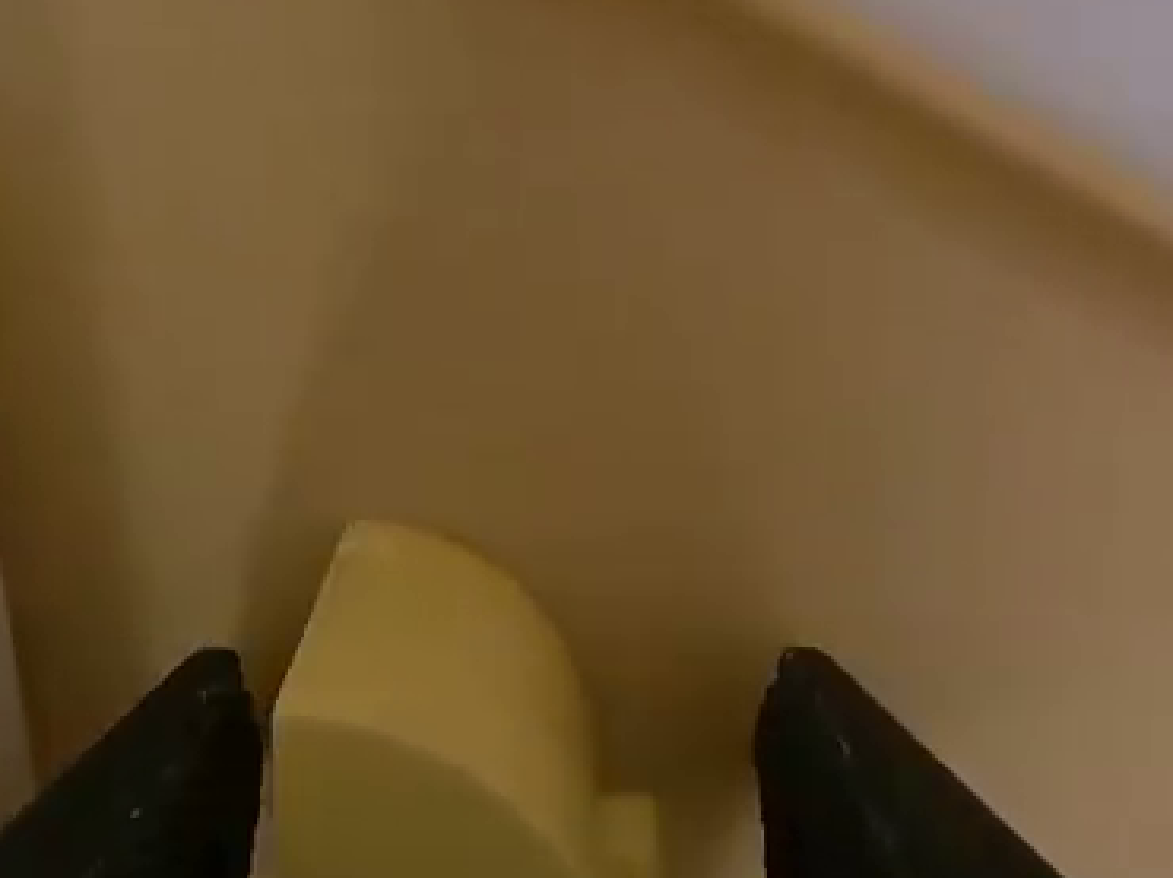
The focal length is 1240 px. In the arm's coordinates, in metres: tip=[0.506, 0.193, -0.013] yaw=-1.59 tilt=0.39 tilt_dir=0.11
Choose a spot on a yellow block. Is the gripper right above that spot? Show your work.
Yellow block: at (445, 768)
Where the gripper would land: (502, 721)
Offset right in the picture: about -0.002 m
Offset up in the picture: about 0.007 m, after correcting for the viewing angle (in raw pixels, the point is below the landing spot)
Picture right, in the arm's axes = (cos(yaw), sin(yaw)) = (cos(-1.59), sin(-1.59)) = (-0.019, -1.000)
Picture up, in the arm's axes = (-sin(yaw), cos(yaw)) = (1.000, -0.019)
Move = offset right * picture right + offset up * picture up = -0.002 * (-0.019, -1.000) + 0.007 * (1.000, -0.019) = (0.007, 0.002) m
New position = tip + move = (0.506, 0.193) + (0.007, 0.002) = (0.513, 0.195) m
Length of the move = sqrt(0.007^2 + 0.002^2) = 0.007 m
Lined up (within 0.02 m)? 0.007 < 0.02, so yes
